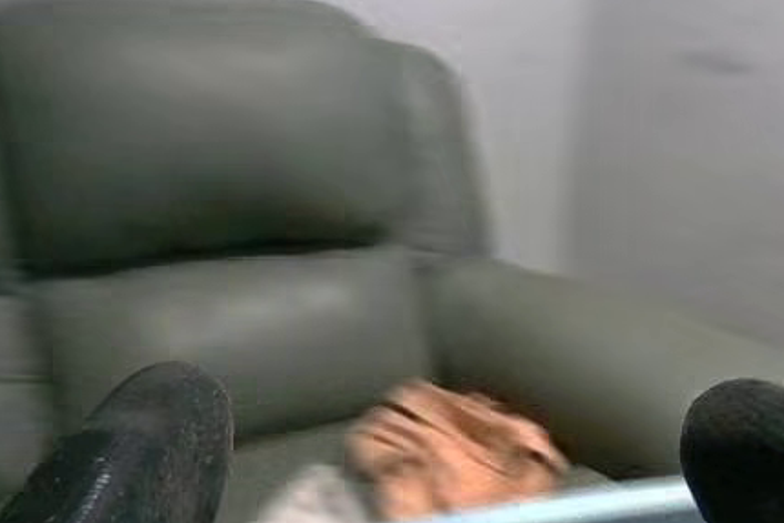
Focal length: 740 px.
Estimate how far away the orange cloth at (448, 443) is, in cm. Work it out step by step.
Physical span ~ 21.9 cm
Edge pixels: (353, 460), (540, 428)
Span in the image = sqrt((540 - 353)**2 + (460 - 428)**2) = 190 px
Distance = focal length * physical span / span in the image = 740 * 21.9 / 190 = 85.3 cm
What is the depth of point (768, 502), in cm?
8.2
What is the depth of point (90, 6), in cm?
89.5
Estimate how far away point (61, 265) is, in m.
0.881
